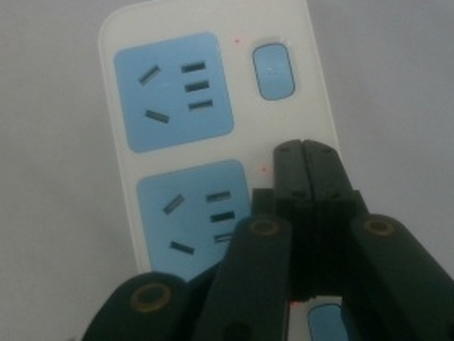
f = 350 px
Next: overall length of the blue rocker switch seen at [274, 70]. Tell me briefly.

Estimated 1.8 centimetres.

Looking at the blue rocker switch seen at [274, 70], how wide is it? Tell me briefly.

1.1 centimetres, roughly.

